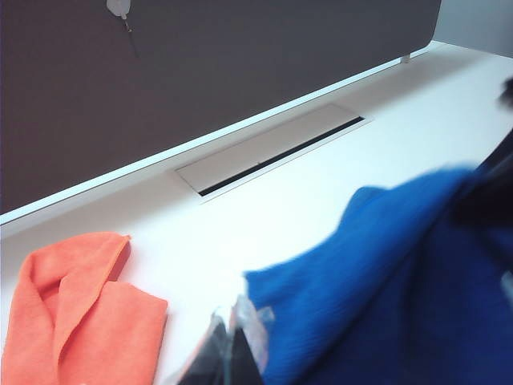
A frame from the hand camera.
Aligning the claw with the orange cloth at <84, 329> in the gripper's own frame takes 17.2 cm to the left and 21.8 cm down.
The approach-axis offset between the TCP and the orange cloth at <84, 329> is 18.9 cm.
